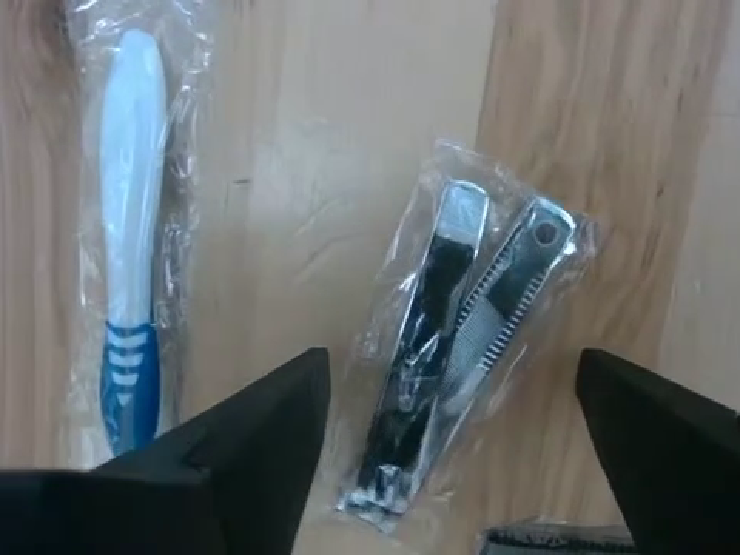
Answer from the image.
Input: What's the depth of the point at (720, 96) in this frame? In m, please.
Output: 0.094 meters.
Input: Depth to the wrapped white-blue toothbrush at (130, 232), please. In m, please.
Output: 0.111 meters.
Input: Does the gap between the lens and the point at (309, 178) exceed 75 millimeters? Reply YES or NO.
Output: YES.
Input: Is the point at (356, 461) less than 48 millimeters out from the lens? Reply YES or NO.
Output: NO.
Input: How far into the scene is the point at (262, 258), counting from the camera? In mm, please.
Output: 114 millimeters.
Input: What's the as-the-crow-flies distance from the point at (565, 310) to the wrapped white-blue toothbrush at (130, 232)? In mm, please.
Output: 94 millimeters.
